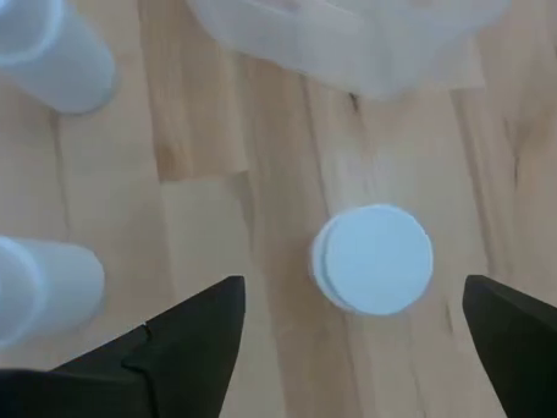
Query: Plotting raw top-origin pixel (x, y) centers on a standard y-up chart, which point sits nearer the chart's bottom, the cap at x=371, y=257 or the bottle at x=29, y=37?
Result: the bottle
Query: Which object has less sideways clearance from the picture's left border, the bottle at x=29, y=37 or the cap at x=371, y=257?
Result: the bottle
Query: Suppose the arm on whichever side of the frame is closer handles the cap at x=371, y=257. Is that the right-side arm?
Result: yes
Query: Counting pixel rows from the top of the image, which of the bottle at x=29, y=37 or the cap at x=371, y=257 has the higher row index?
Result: the cap
